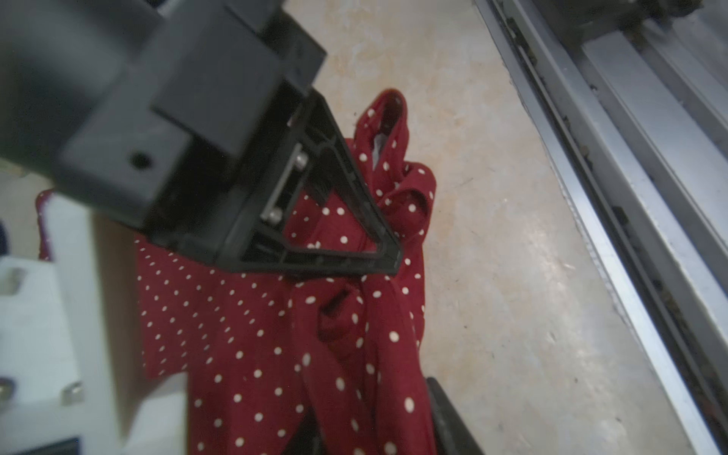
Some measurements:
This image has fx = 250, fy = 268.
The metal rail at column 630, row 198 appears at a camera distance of 12 cm.
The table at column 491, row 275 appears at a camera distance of 12 cm.
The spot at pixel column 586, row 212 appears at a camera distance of 12 cm.
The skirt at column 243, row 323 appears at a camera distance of 13 cm.
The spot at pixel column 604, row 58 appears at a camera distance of 15 cm.
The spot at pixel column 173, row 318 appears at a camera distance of 15 cm.
